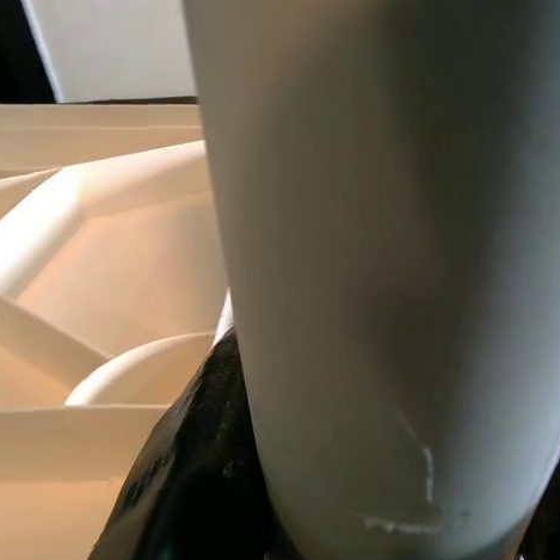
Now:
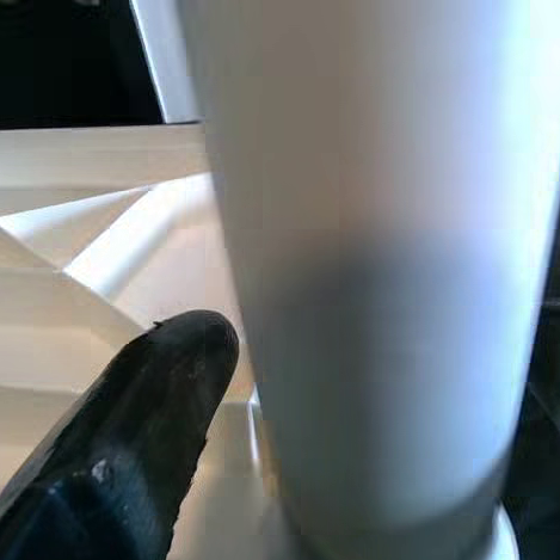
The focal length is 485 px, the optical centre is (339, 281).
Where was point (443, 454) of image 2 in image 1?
[550, 373]
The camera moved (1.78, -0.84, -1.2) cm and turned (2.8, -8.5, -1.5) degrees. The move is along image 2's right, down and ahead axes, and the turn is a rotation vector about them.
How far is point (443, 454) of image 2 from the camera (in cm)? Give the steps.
In image 1: (550, 373)
Lens distortion: small
Without the rotation = (550, 373) rotated by (-2.8, 8.5, 1.5) degrees = (642, 413)
Shift in x = 642 - 443 = 199 px
Pixels from centre = 642 - 339 = 303 px
Depth = (focal length · move right - pixels from centre · move ahead) / shift = (485 · 1.78 - 303 · (-1.2)) / 199 = (863.3 - (-363.6)) / 199 = 1226.9 / 199 = 6.2 cm
